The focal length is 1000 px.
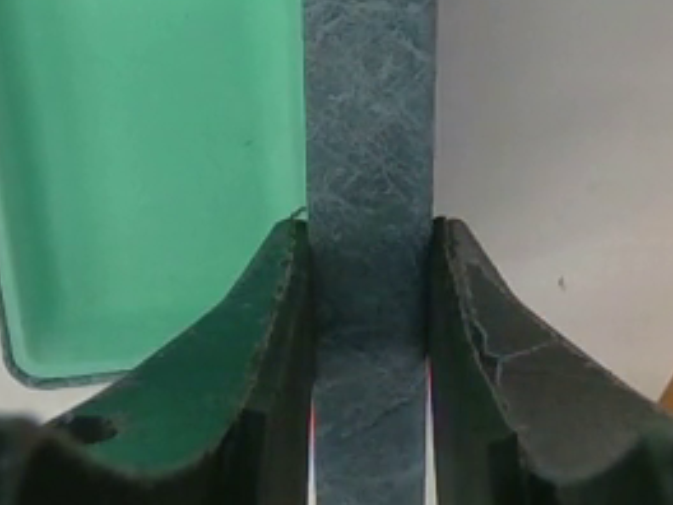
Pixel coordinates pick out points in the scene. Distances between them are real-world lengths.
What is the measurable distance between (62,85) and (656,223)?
0.142 m

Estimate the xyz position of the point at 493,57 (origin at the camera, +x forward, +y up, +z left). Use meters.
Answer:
(0.213, 0.043, -0.034)

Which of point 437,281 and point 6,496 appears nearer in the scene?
point 6,496

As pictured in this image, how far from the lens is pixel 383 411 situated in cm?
14.4

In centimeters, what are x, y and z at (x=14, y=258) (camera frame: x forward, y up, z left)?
(20.4, -0.1, 6.4)

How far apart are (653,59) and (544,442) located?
16.8 centimetres

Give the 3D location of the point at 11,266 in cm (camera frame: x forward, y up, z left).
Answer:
(20.4, -0.2, 6.5)

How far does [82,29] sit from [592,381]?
0.135 metres

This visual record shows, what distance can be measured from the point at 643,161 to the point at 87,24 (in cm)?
13.0

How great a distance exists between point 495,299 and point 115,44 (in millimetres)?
111

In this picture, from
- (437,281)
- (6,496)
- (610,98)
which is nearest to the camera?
(6,496)

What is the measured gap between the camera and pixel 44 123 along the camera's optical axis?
19.7 centimetres

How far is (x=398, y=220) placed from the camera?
0.130 m

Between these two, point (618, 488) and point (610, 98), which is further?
point (610, 98)

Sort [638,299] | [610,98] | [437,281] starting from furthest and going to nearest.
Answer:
[638,299], [610,98], [437,281]

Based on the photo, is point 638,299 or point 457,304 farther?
point 638,299

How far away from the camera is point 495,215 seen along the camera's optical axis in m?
0.232

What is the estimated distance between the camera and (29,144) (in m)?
0.198

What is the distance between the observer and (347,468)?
149 millimetres

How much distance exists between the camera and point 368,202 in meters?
0.129

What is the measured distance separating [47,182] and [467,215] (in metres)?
0.093

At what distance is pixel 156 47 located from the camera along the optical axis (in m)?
0.193

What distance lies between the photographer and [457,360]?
10.4 cm
